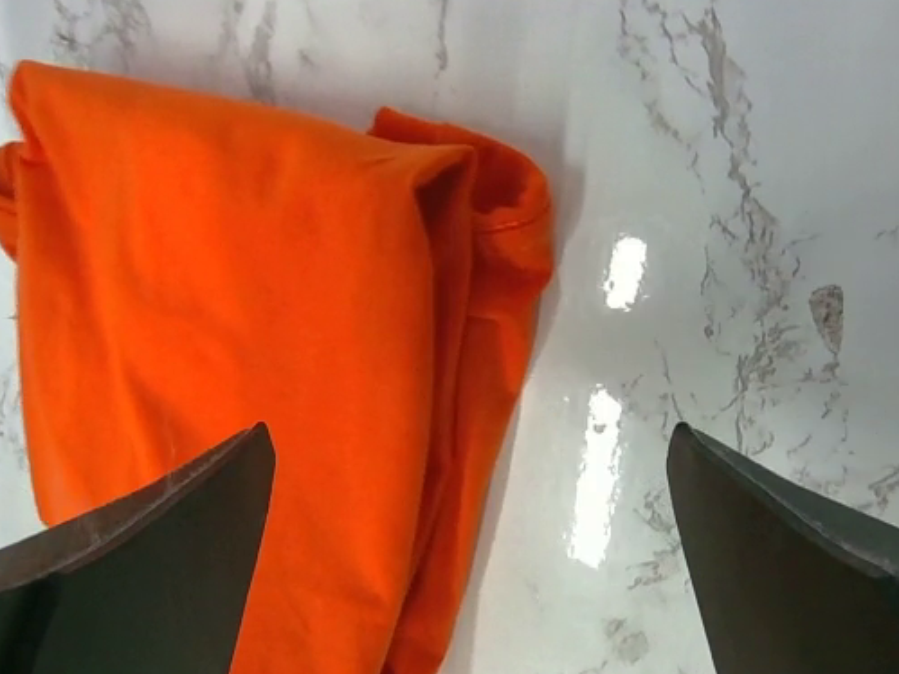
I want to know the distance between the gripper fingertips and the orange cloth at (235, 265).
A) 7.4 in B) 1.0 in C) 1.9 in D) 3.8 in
D) 3.8 in
